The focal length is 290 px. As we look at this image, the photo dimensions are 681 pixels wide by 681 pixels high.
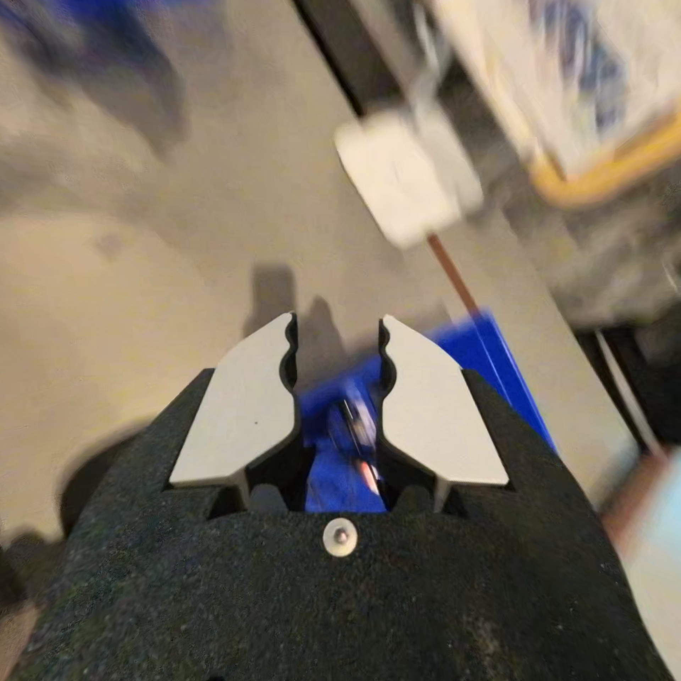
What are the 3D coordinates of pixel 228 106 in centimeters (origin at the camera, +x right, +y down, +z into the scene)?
(-14.9, -30.9, 37.8)

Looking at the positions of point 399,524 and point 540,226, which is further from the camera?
point 540,226

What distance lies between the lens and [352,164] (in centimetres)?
42.1

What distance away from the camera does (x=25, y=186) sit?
298 mm

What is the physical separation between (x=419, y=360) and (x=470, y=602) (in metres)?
0.064

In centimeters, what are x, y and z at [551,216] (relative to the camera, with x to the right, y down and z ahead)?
(118.2, -69.6, 160.4)

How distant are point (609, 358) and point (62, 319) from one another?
129.2 cm

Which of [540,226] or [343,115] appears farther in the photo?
[540,226]

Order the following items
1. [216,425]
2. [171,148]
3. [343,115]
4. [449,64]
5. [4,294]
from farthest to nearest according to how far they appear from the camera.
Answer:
[449,64] → [343,115] → [171,148] → [4,294] → [216,425]

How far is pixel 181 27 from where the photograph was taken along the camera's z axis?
0.373 meters

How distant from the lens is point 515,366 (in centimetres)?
32.5

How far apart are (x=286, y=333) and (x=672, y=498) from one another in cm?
63.9

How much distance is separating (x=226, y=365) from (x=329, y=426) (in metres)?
0.276

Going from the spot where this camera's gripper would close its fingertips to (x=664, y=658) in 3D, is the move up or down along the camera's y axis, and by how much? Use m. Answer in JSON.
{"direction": "down", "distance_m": 0.411}

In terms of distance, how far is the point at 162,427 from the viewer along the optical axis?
7.2 cm

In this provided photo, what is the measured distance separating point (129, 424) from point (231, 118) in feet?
1.299

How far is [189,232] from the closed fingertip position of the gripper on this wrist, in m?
0.294

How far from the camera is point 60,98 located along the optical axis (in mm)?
319

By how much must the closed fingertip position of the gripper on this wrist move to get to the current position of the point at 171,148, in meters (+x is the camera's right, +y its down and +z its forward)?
(-0.206, -0.224, 0.206)

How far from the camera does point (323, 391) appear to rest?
0.272 meters

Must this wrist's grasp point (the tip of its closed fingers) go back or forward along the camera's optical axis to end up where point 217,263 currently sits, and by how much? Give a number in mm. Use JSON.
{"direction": "forward", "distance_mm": 203}

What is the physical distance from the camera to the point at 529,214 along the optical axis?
155.3 centimetres

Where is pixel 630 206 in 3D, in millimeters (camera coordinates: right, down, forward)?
(1891, -874, 1861)

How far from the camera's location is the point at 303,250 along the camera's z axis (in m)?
0.382

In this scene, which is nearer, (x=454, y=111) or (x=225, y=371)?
(x=225, y=371)

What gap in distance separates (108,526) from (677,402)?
121.8 centimetres

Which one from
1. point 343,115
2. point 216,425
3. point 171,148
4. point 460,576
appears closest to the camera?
point 460,576
